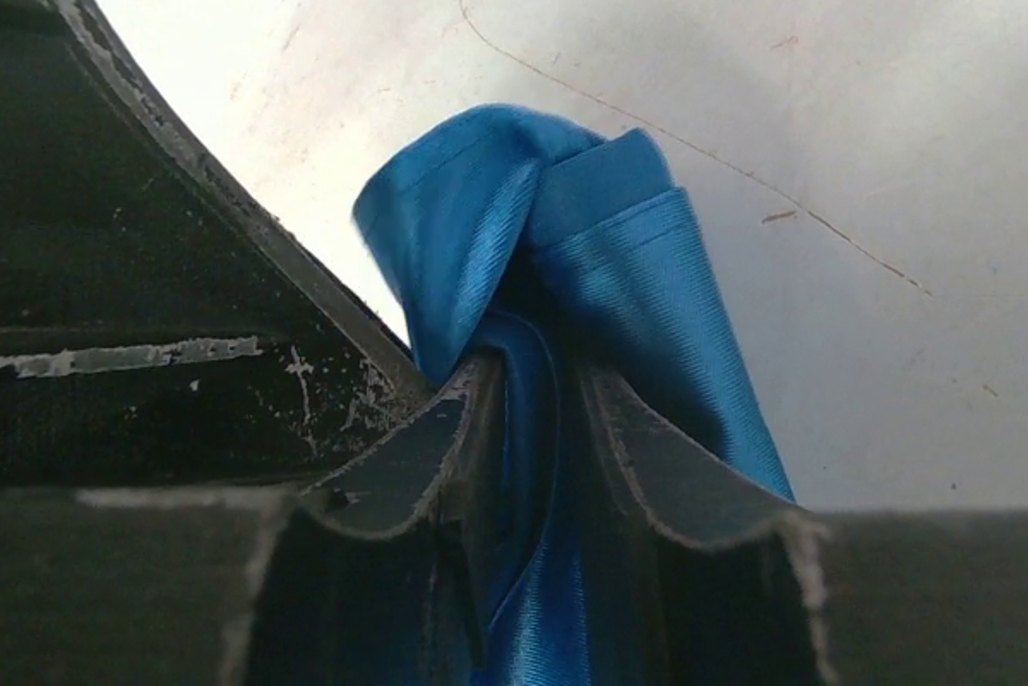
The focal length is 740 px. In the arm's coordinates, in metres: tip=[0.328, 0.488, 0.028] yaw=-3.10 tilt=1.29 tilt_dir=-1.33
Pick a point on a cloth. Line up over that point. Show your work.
Cloth: at (525, 222)
Where the gripper would land: (536, 358)
Offset right in the picture ≈ 0.017 m
Offset up in the picture ≈ 0.015 m
Picture right, in the arm's axes = (cos(yaw), sin(yaw)) = (cos(-3.10), sin(-3.10)) = (-0.999, -0.042)
Picture up, in the arm's axes = (-sin(yaw), cos(yaw)) = (0.042, -0.999)
Move = offset right × picture right + offset up × picture up = 0.017 × (-0.999, -0.042) + 0.015 × (0.042, -0.999) = (-0.016, -0.016) m
Goal = tip + move = (0.328, 0.488) + (-0.016, -0.016) = (0.312, 0.472) m
Length of the move = √((-0.016)² + (-0.016)²) = 0.023 m
Lined up to begin with (within 0.02 m)? 0.023 ≥ 0.02, so no
